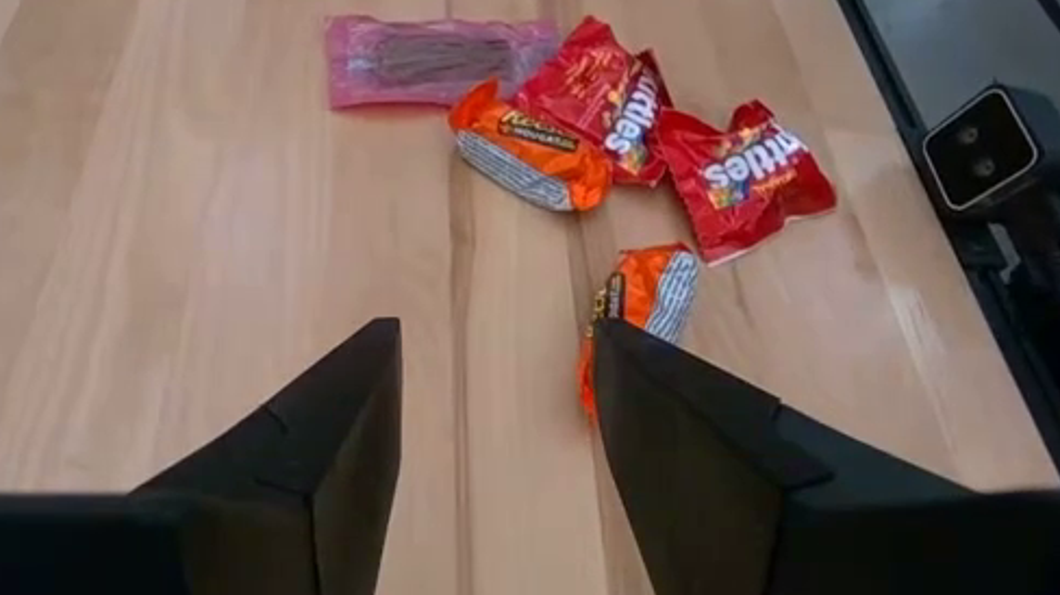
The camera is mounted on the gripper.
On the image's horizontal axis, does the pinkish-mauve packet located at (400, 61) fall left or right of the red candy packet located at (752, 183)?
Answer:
left
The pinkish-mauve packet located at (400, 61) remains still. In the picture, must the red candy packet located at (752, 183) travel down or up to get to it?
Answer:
up
